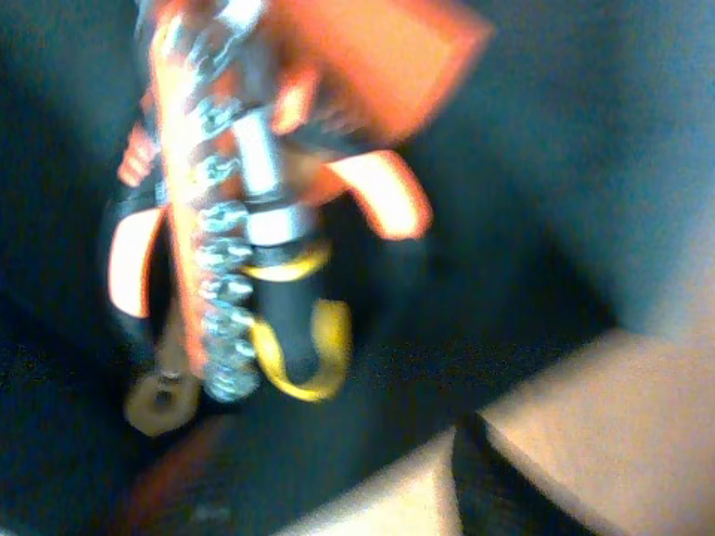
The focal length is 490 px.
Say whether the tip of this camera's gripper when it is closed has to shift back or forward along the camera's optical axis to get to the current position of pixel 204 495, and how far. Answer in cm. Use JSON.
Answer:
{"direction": "back", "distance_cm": 1.9}

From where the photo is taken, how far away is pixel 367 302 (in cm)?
20.3

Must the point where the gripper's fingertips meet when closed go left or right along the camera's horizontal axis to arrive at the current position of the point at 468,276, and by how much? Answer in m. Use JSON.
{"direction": "right", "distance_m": 0.048}

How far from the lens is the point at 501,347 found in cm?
17.5

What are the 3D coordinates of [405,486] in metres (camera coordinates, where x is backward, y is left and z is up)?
(-0.322, -0.032, -0.146)

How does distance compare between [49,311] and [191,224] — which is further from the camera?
[49,311]

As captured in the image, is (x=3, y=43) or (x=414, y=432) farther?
(x=414, y=432)

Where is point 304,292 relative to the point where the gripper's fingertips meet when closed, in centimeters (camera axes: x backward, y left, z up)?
(-6.1, 1.4, 2.6)

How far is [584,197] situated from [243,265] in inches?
4.24

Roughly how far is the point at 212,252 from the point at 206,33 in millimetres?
57

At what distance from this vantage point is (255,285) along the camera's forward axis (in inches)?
5.89

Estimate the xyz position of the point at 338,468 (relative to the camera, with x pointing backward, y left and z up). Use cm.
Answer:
(-16.6, 0.7, -6.9)

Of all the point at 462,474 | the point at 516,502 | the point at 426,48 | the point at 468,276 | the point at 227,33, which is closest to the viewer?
the point at 516,502

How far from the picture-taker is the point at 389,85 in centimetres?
16.3

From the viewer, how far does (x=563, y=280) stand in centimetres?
17.8

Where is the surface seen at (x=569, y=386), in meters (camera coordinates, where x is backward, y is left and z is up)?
(-0.333, -0.145, -0.081)

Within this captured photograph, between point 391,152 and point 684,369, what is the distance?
0.343m

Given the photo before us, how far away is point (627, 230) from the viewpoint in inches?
5.63

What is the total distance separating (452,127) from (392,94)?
3.3 cm

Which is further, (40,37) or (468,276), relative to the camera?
(468,276)

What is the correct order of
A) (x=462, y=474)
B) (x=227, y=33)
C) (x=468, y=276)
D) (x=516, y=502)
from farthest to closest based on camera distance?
(x=468, y=276), (x=227, y=33), (x=462, y=474), (x=516, y=502)

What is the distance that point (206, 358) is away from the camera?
0.520 ft

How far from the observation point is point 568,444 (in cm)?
37.8

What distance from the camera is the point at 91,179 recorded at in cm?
15.4

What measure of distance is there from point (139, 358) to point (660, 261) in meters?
0.182

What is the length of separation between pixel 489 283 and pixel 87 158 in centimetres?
15.0

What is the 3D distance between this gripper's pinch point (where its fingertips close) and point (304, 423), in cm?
8.9
